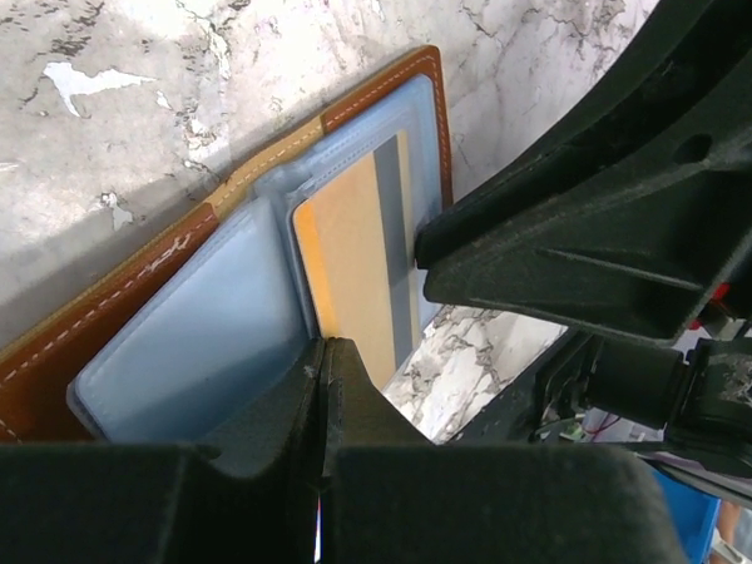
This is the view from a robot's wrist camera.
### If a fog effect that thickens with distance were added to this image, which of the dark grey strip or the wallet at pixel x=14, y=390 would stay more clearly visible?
the wallet

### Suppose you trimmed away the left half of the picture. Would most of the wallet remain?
no

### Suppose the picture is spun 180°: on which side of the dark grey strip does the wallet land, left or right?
right

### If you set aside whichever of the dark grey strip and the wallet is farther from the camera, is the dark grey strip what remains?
no

